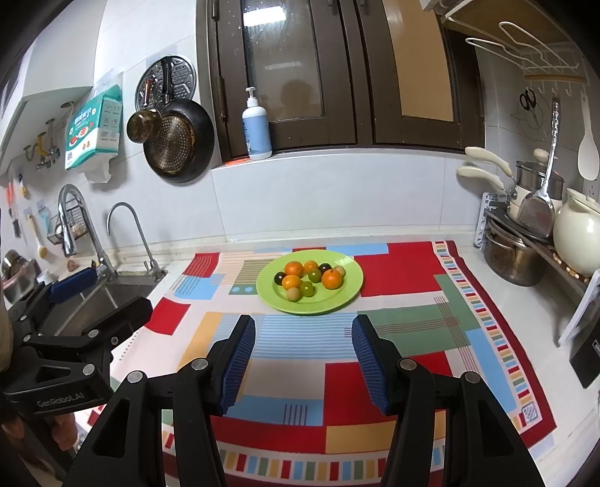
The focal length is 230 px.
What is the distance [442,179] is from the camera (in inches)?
18.89

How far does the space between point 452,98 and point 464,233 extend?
1.277ft

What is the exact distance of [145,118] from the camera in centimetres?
36.8

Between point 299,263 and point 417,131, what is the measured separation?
0.460 m

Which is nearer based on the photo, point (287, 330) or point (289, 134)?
point (287, 330)

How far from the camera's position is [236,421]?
235mm

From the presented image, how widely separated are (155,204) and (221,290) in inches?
14.11

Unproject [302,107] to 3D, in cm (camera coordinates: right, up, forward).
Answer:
(-0.3, 38.4, 50.1)

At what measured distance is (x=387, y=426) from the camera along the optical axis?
0.690 ft

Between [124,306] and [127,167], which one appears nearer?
[124,306]

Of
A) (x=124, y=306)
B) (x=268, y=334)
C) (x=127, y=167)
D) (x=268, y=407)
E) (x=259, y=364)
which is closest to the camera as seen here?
(x=124, y=306)

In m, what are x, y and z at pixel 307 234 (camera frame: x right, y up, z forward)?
(0.010, 0.060, 0.588)

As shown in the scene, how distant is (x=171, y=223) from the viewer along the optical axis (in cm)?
60.7

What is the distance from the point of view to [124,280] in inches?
24.08

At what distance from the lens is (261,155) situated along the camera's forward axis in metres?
0.509

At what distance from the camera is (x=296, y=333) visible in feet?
1.215

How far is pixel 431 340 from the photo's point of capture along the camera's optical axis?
0.312 m

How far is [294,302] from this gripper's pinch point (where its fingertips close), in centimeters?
29.9

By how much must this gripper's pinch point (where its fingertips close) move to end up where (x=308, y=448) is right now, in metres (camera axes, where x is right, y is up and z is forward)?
(0.005, -0.185, 0.071)

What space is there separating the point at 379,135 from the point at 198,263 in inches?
23.14

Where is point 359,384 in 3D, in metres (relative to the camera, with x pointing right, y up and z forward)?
(0.076, -0.172, 0.272)

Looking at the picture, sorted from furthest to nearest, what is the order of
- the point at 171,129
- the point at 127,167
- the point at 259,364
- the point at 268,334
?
the point at 127,167 > the point at 171,129 > the point at 268,334 > the point at 259,364

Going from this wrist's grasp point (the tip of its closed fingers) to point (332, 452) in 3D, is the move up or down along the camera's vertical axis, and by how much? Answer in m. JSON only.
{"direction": "down", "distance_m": 0.186}

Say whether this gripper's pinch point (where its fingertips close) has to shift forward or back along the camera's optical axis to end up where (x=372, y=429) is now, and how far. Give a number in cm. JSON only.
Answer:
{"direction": "forward", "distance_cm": 8.2}

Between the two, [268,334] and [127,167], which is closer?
[268,334]

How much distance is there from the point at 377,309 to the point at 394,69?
576 millimetres

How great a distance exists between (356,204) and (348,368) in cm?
38.3
